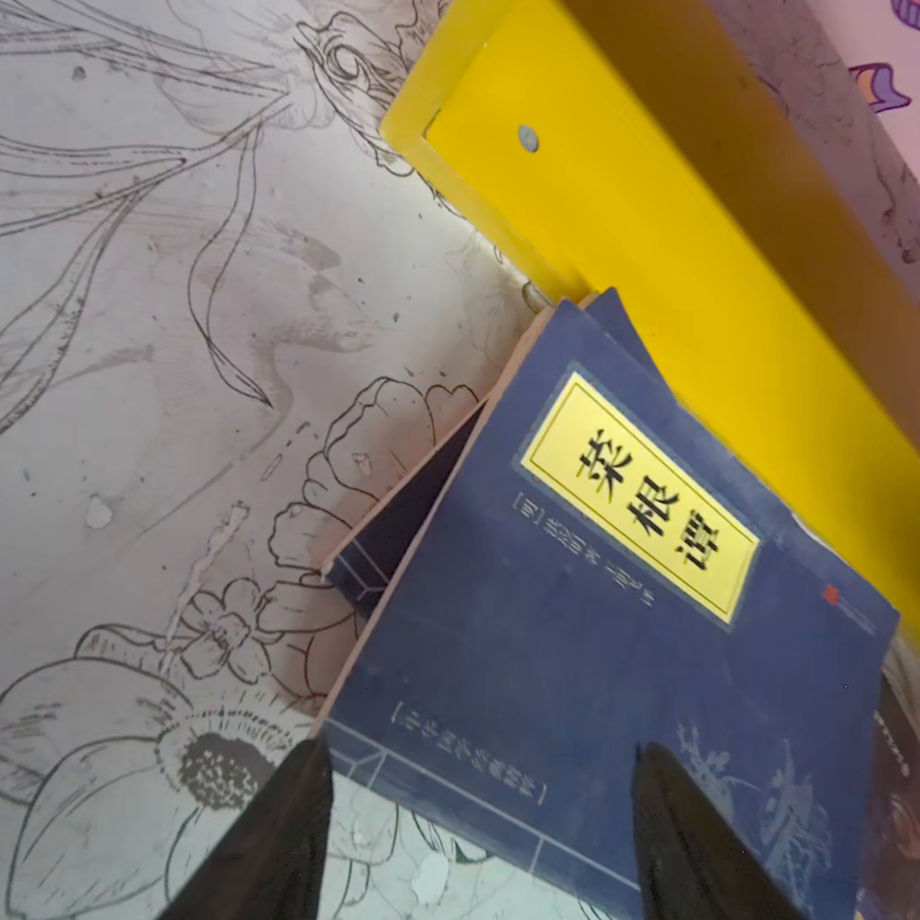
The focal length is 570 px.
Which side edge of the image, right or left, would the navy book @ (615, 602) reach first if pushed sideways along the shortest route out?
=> Right
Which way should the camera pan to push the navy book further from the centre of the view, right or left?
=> Left
